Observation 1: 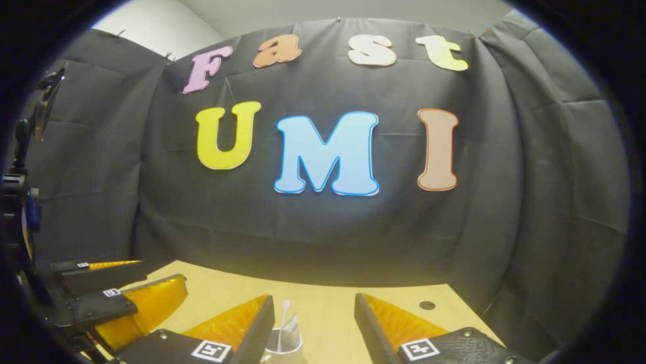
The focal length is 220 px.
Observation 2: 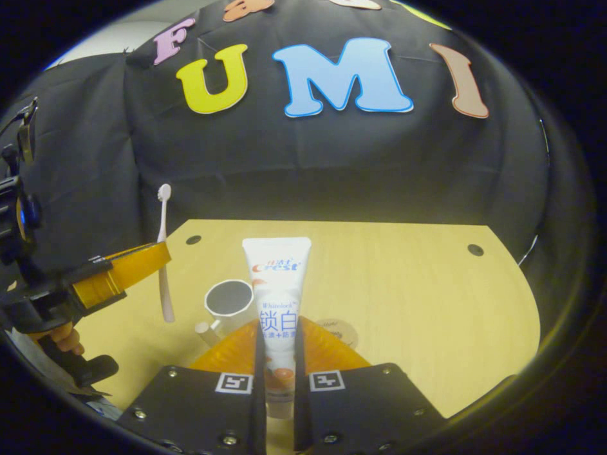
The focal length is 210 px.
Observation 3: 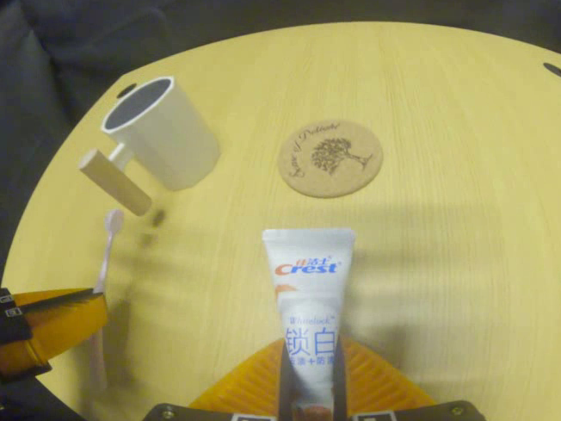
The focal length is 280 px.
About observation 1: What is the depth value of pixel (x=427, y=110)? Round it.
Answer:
Around 62 centimetres.
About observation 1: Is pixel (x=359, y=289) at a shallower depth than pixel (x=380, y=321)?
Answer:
nope
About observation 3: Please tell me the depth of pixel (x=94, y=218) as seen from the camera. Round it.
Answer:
Looks like 28 centimetres.
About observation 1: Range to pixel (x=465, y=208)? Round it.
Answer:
57 centimetres from the camera.
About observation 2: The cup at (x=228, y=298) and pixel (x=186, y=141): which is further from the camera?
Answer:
It's pixel (x=186, y=141).
